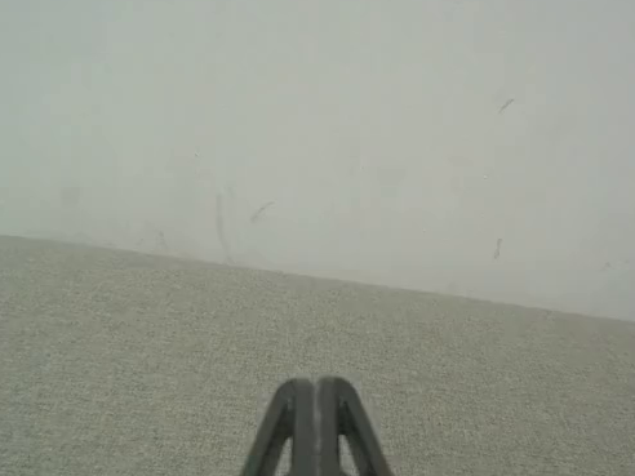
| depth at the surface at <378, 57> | 54 cm. |
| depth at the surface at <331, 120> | 56 cm. |
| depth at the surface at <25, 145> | 60 cm. |
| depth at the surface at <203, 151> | 58 cm. |
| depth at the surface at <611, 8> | 51 cm. |
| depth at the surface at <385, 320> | 40 cm. |
